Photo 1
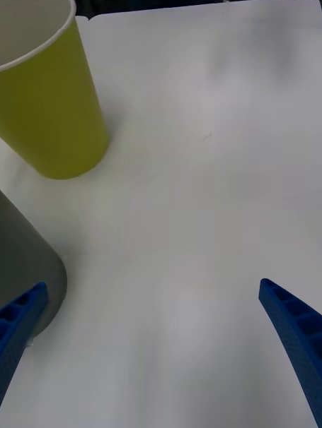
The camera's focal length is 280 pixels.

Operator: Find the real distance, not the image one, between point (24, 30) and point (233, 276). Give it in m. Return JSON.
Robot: {"estimate_m": 0.49}
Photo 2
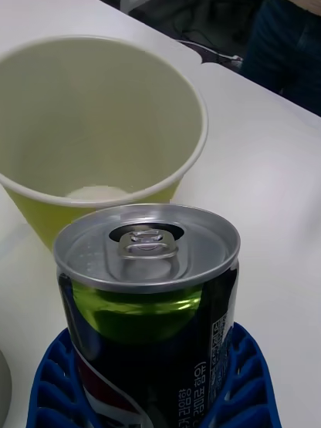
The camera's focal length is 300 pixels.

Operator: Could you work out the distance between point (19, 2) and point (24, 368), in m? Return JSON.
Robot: {"estimate_m": 0.81}
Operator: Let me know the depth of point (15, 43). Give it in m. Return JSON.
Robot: {"estimate_m": 0.65}
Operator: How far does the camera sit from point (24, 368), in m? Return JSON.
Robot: {"estimate_m": 0.35}
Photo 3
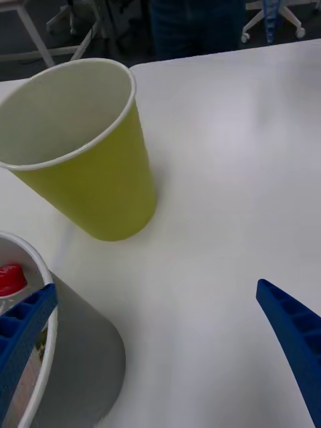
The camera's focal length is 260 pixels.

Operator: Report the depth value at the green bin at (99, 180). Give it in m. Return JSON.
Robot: {"estimate_m": 0.32}
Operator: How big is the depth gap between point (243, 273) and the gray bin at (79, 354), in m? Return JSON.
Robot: {"estimate_m": 0.16}
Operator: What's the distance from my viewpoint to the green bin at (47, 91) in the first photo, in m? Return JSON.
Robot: {"estimate_m": 0.34}
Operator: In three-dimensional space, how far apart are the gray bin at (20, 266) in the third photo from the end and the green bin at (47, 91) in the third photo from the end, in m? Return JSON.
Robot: {"estimate_m": 0.22}
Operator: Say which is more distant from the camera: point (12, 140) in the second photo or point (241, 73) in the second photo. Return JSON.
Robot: {"estimate": "point (241, 73) in the second photo"}
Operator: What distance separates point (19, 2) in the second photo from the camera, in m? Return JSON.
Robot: {"estimate_m": 0.73}
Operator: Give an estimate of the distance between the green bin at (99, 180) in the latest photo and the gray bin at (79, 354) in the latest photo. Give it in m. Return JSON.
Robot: {"estimate_m": 0.19}
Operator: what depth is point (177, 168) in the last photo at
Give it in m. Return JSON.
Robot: {"estimate_m": 0.53}
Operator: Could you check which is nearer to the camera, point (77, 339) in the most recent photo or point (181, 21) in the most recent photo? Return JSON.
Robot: {"estimate": "point (77, 339) in the most recent photo"}
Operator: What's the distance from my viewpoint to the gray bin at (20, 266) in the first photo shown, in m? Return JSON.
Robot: {"estimate_m": 0.29}
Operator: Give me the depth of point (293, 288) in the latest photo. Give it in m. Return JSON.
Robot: {"estimate_m": 0.37}
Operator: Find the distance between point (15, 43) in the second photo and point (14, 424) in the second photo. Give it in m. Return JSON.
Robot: {"estimate_m": 0.70}
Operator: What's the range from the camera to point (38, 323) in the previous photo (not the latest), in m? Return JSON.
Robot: {"estimate_m": 0.38}
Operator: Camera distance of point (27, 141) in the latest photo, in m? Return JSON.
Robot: {"estimate_m": 0.40}
